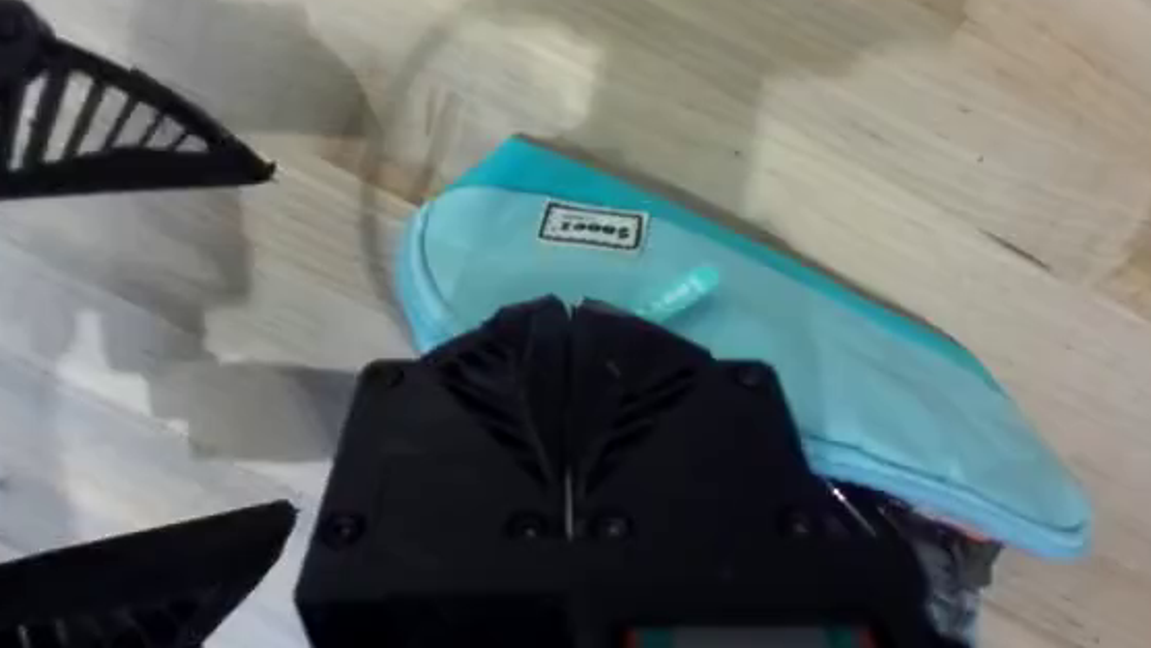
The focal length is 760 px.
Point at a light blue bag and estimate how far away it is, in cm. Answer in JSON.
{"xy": [541, 230], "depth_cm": 24.1}
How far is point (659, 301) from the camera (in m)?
0.230
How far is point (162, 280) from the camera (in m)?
0.304
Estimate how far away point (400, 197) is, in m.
0.290
